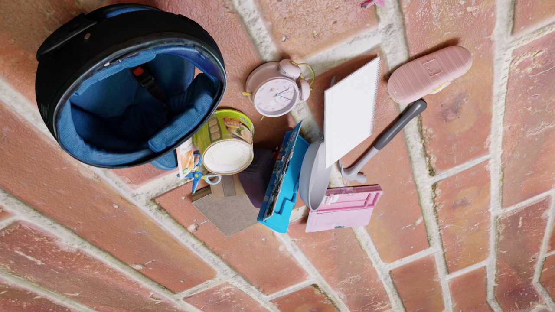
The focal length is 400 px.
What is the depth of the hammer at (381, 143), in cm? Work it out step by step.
Opposite edges: (340, 173), (426, 106)
Actual size across the view ≈ 30.2 cm
Apparent size = √((426 − 340)² + (173 − 106)²) = 109 px
Depth = focal length × actual size / apparent size = 400 × 30.2 / 109 = 110.8 cm
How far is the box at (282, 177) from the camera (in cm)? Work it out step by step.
Opposite edges: (302, 121), (267, 226)
Actual size across the view ≈ 26.6 cm
Apparent size = √((302 − 267)² + (226 − 121)²) = 111 px
Depth = focal length × actual size / apparent size = 400 × 26.6 / 111 = 95.9 cm
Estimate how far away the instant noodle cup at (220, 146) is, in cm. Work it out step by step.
Opposite edges: (223, 109), (223, 175)
Actual size across the view ≈ 15.5 cm
Apparent size = 175 − 109 = 66 px
Depth = focal length × actual size / apparent size = 400 × 15.5 / 66 = 93.9 cm
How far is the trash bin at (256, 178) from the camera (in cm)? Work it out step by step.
Opposite edges: (273, 150), (254, 207)
Actual size across the view ≈ 15.3 cm
Apparent size = √((273 − 254)² + (207 − 150)²) = 60 px
Depth = focal length × actual size / apparent size = 400 × 15.3 / 60 = 102.0 cm
